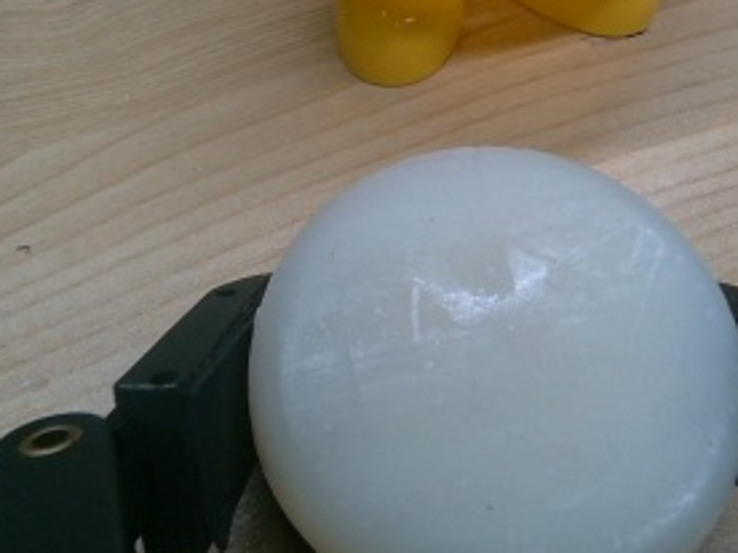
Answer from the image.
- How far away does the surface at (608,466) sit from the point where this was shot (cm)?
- approximately 5.9 cm
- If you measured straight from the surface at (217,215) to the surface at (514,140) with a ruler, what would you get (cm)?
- approximately 6.9 cm
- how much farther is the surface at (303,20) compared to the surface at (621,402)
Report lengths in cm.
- approximately 9.4 cm
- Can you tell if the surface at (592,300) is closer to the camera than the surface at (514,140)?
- yep
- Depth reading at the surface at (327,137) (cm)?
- approximately 13.6 cm
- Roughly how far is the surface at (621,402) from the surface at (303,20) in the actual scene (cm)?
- approximately 13.3 cm
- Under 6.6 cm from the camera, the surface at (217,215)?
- nope
